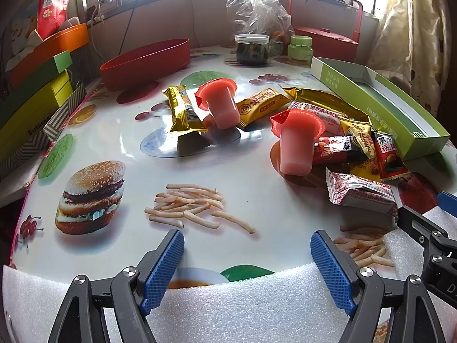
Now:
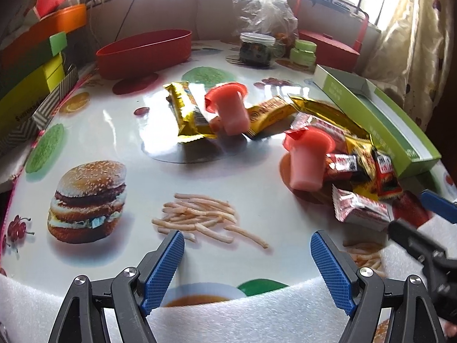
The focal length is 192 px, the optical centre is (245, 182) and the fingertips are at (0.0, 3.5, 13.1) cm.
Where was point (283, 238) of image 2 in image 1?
[272, 223]
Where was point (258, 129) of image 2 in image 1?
[249, 120]
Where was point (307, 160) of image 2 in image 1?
[294, 143]
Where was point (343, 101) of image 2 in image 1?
[340, 88]
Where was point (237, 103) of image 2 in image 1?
[226, 98]
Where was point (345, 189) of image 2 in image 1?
[341, 172]
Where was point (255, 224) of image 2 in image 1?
[243, 209]
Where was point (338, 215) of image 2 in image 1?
[333, 198]
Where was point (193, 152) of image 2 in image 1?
[186, 146]
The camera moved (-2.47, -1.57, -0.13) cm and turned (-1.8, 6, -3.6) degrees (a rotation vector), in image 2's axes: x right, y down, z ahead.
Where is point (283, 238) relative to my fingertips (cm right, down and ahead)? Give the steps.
In image 1: (272, 223)
Lens distortion: small
Without the rotation = (272, 223) rotated by (1.8, -6, 3.6) degrees = (249, 217)
Disparity in x = 249 - 283 = -34 px
Pixels from centre = 249 - 245 = 4 px
Depth = (focal length · move right - pixels from centre · move ahead) / disparity = (192 · (-2.47) - 4 · (-0.13)) / (-34) = (-474.24 - (-0.52)) / (-34) = -473.72 / (-34) = 13.9 cm
Right of the camera ≈ 2.9 cm
Down from the camera ≈ 4.3 cm
From the fingertips = (right, down, depth) - fingertips = (2.9, 4.3, 13.9) - (0.0, 3.5, 13.1) = (2.9, 0.8, 0.8) cm
Between the fingers? maybe
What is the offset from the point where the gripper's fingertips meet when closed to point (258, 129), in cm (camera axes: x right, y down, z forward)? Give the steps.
In image 1: (249, 120)
Lens distortion: small
Without the rotation = (249, 120) rotated by (1.8, -6, 3.6) degrees = (233, 113)
Disparity in x = 233 - 258 = -25 px
Pixels from centre = 233 - 245 = -12 px
Depth = (focal length · move right - pixels from centre · move ahead) / disparity = (192 · (-2.47) - (-12) · (-0.13)) / (-25) = (-474.24 - 1.56) / (-25) = -475.8 / (-25) = 19.0 cm
Right of the camera = (x - centre x) · depth / focal length = (258 - 245) · 19.0 / 192 = 1.3 cm
Down from the camera = (y - centre y) · depth / focal length = (129 - 182) · 19.0 / 192 = -5.2 cm
From the fingertips = (right, down, depth) - fingertips = (1.3, -5.2, 19.0) - (0.0, 3.5, 13.1) = (1.3, -8.7, 5.9) cm
Between the fingers? no
